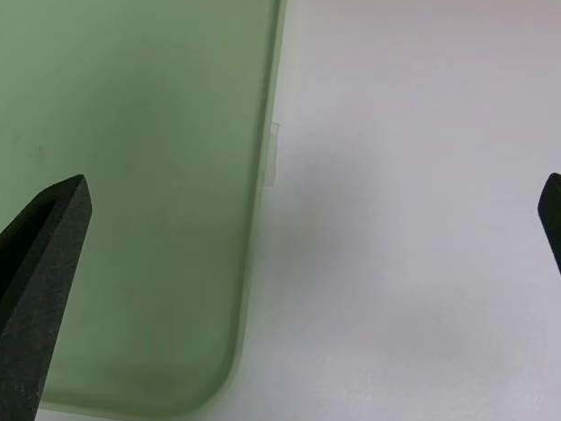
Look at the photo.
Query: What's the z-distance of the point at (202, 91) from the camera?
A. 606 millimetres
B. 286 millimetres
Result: B
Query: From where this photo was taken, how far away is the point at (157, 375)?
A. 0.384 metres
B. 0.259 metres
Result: B
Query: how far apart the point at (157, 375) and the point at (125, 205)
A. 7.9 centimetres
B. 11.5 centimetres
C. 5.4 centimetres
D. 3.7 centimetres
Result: A
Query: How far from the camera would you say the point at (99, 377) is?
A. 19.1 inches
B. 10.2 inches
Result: B
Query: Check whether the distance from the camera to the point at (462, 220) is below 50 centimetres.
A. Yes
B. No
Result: A
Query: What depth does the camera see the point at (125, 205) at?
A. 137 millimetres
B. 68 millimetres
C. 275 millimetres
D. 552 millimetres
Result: C
